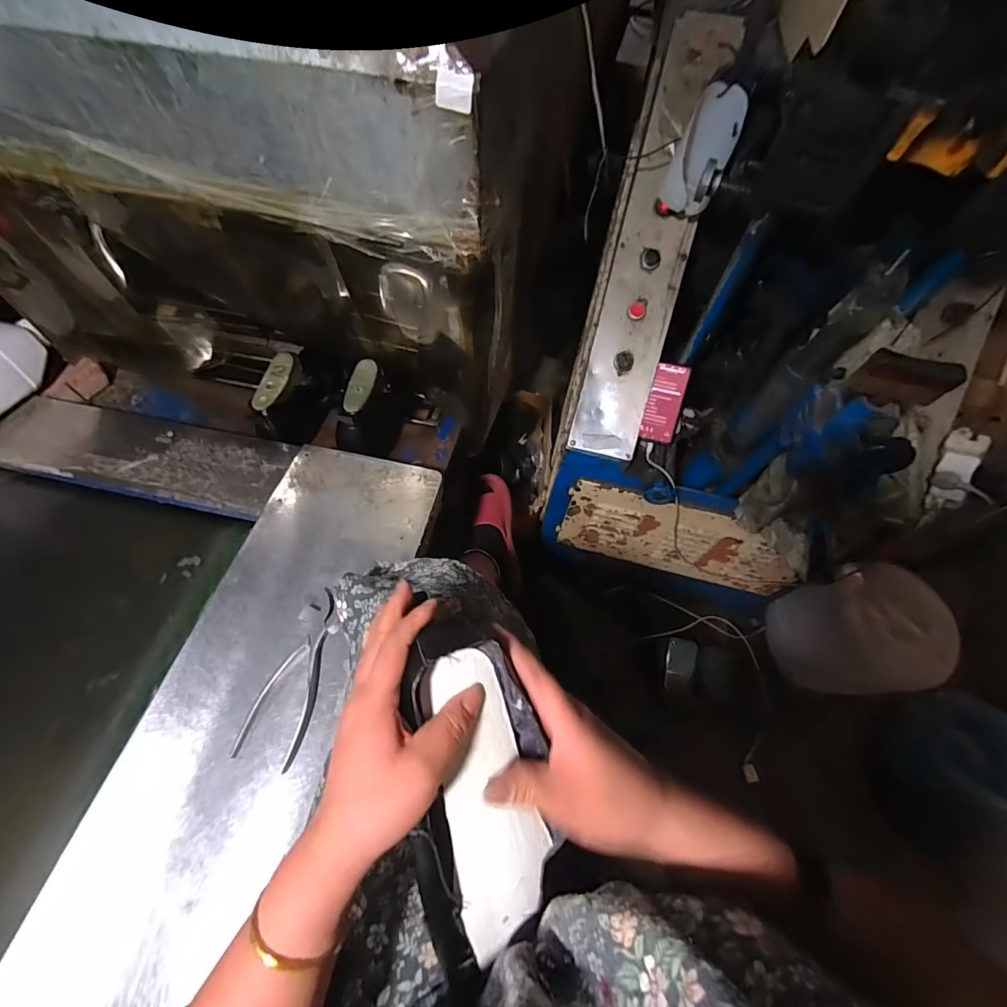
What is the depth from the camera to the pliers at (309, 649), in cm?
51.6
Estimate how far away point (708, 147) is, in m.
0.677
